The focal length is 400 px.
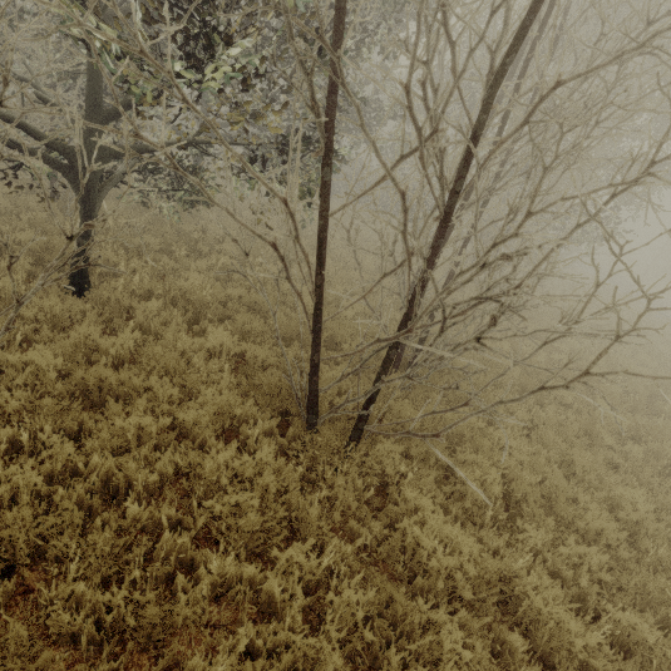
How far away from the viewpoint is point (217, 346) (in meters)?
6.69

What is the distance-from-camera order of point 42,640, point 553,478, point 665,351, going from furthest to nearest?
point 665,351 → point 553,478 → point 42,640

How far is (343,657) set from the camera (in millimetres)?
3572

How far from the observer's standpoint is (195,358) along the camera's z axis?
6.30 m

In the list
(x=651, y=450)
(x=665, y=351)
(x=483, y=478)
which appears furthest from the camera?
(x=665, y=351)

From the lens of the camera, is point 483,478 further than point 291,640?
Yes

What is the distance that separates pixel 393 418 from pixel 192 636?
3962 mm

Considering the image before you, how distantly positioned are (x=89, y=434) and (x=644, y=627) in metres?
6.36

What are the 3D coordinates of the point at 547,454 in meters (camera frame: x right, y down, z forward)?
(3.62, 2.01, 7.03)

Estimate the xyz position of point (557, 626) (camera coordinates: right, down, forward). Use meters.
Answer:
(2.29, 2.98, 4.36)

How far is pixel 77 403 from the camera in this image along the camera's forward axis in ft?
15.5

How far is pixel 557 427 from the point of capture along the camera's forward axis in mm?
7725

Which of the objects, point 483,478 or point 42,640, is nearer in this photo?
point 42,640

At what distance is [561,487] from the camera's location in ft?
20.5

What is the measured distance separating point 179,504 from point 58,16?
8.55 m

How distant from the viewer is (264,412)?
5.98 meters

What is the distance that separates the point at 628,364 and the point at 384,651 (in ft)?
39.7

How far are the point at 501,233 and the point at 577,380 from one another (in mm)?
1402

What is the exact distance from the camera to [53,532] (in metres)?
3.63

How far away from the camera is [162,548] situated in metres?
3.81

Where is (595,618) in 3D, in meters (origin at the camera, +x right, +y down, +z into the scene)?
(3.01, 3.27, 4.90)

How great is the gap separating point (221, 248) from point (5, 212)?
4.99m

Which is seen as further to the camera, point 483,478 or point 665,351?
point 665,351
